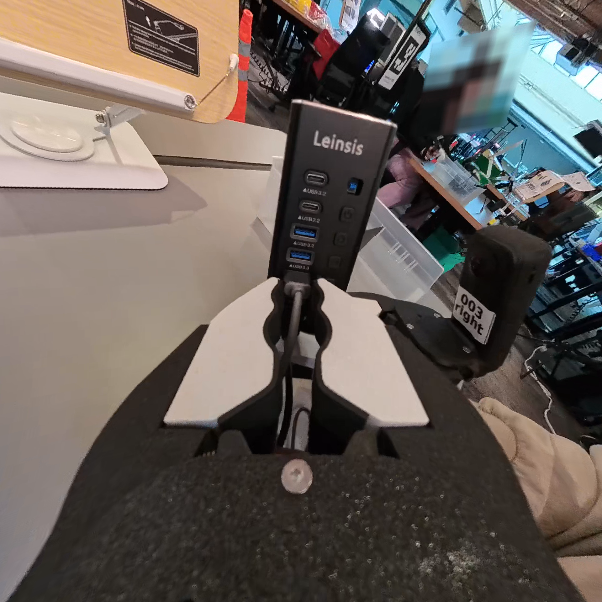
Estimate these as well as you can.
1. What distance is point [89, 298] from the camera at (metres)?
0.237 m
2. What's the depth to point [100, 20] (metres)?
0.214 m
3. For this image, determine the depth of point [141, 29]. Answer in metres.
0.234 m
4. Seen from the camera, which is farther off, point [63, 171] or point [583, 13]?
point [583, 13]
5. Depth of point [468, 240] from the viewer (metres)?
0.181 m
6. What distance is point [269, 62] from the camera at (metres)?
3.845 m
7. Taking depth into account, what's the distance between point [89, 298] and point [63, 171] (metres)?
0.178 m
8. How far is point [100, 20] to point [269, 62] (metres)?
4.978 m
